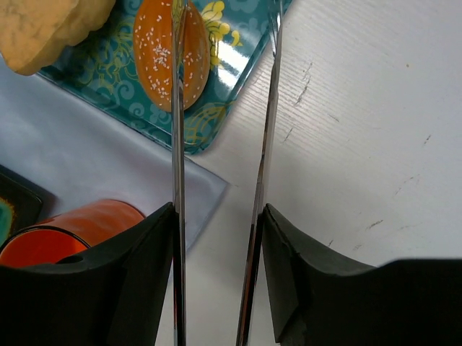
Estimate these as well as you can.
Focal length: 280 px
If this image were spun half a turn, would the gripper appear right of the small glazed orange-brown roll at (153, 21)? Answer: No
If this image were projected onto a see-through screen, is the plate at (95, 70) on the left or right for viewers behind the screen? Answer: Right
